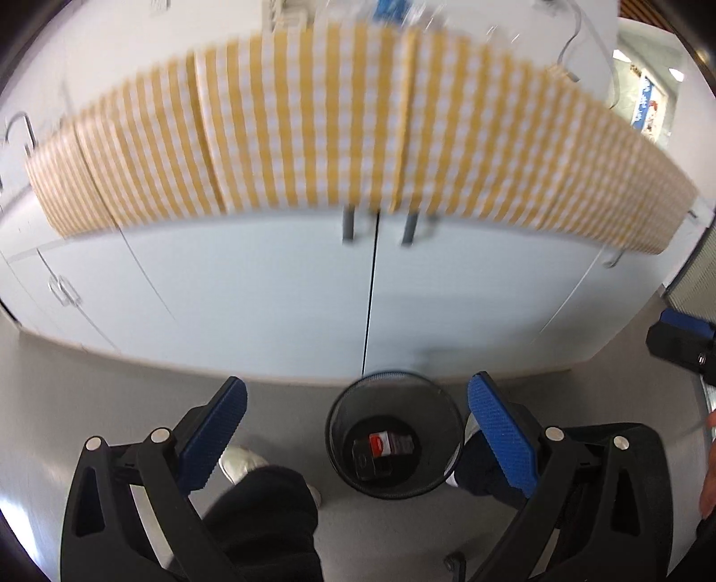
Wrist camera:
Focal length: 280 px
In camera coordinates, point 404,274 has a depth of 15.6 in.
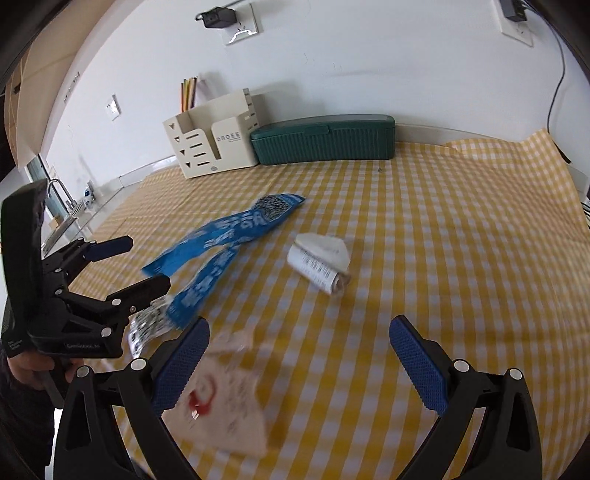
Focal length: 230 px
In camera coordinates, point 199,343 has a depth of 3.7 in.
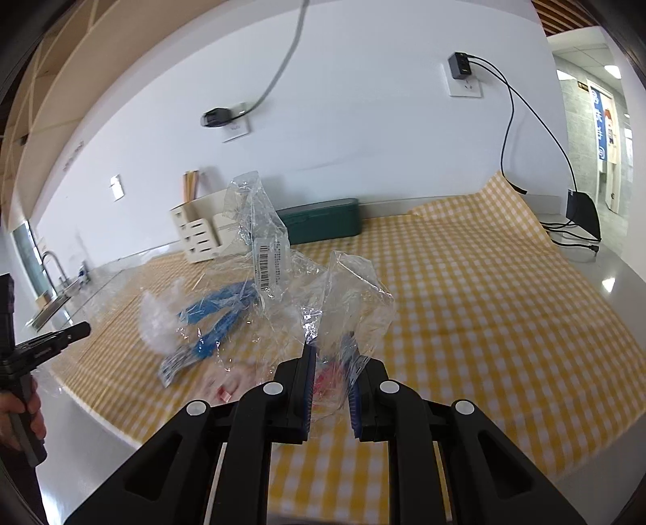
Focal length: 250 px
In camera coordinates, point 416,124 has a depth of 18.5 in.
